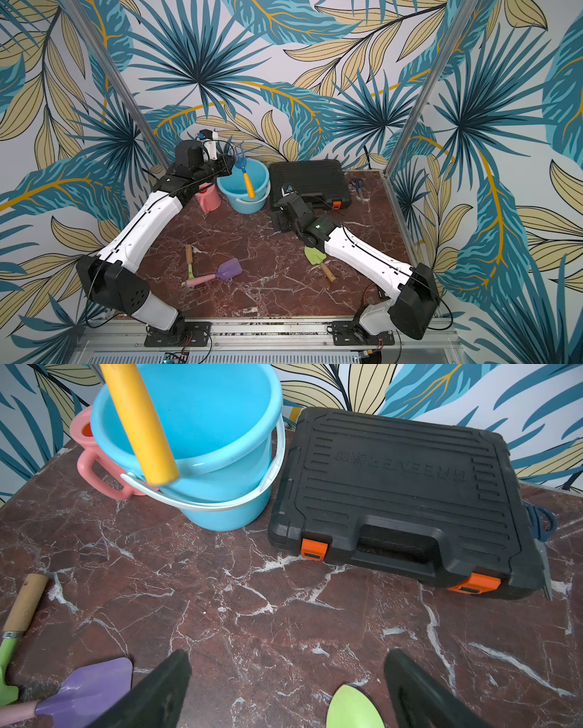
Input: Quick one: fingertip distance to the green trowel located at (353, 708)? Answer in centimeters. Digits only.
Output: 23.9
